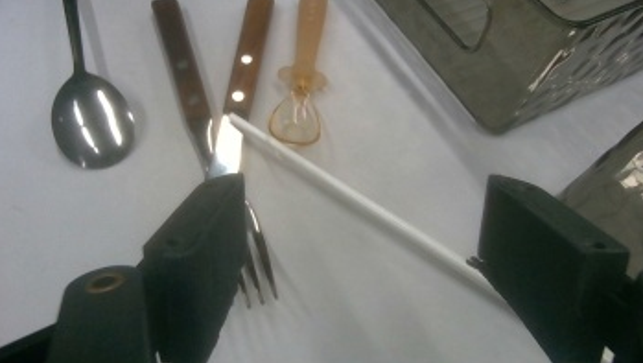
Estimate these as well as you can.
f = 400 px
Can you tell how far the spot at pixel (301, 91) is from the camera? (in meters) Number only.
0.221
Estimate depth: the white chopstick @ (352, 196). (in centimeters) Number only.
19.7
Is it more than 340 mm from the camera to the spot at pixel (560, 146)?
nope
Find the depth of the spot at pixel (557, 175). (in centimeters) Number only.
20.9
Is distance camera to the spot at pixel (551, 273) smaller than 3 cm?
nope
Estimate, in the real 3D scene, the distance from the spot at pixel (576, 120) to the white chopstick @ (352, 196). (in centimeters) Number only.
14.2
